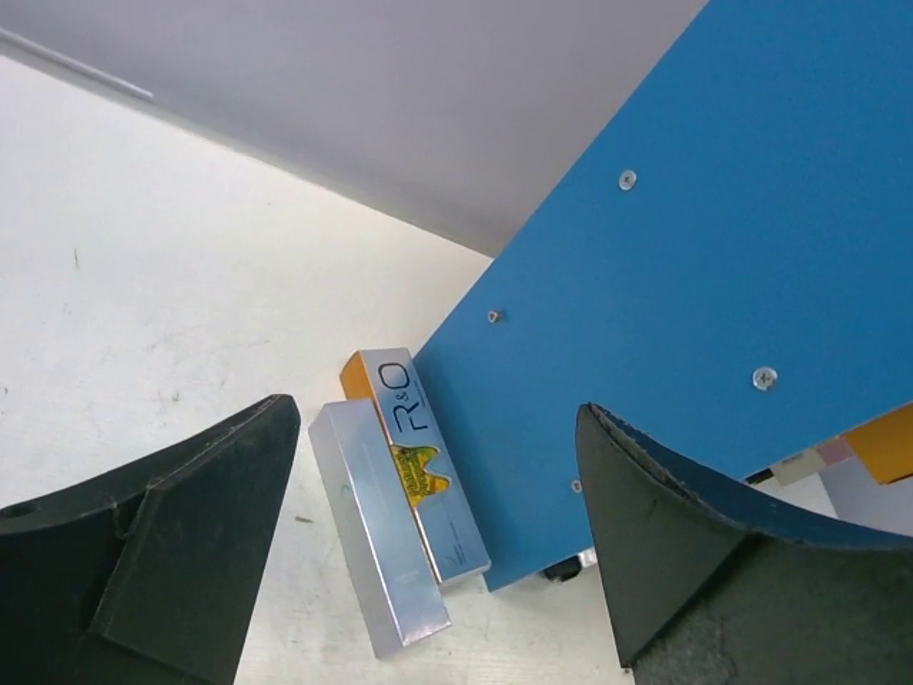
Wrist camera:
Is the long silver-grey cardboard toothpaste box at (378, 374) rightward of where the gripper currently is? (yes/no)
No
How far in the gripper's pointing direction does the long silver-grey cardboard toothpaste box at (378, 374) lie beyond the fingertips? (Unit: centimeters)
Roughly 18.2 cm
